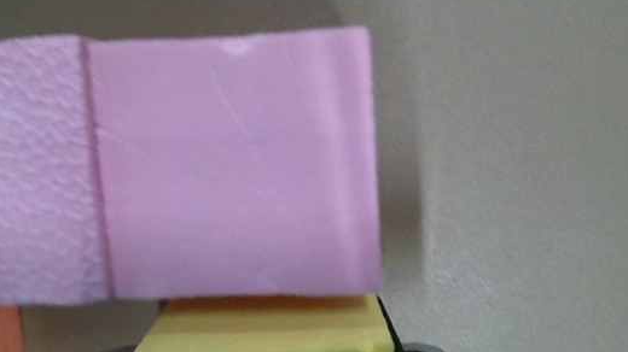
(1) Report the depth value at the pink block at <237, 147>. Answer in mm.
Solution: Estimated at 103mm.
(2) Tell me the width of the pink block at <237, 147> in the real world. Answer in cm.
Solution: roughly 6.1cm
